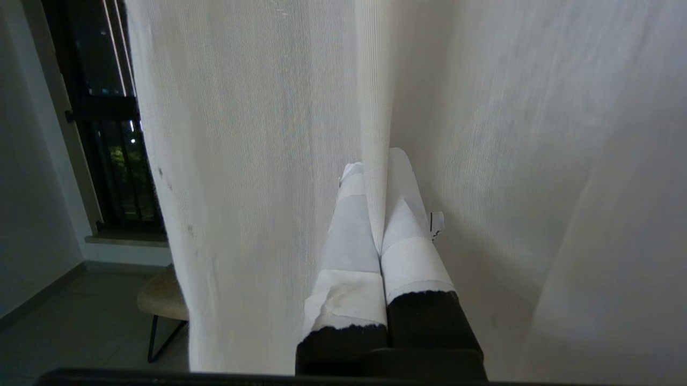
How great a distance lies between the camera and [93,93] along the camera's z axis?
1963 millimetres

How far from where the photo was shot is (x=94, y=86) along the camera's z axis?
6.402 ft

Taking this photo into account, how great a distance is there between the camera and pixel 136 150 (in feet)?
6.82

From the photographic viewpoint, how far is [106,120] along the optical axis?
2014 mm
